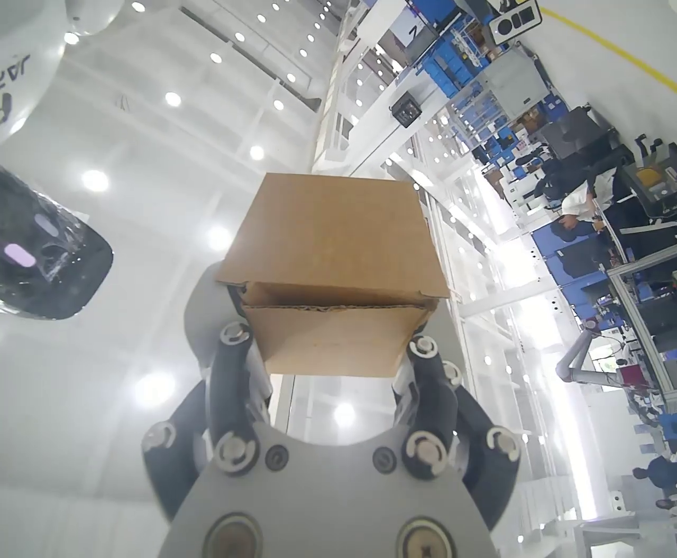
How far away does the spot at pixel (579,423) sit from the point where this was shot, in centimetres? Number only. 536.8
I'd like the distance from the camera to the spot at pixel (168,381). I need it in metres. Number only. 4.621
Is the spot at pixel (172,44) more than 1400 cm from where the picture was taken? Nope.
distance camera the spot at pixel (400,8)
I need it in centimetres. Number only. 517.5
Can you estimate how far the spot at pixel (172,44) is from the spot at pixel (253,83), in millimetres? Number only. 2135
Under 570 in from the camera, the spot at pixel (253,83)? Yep.
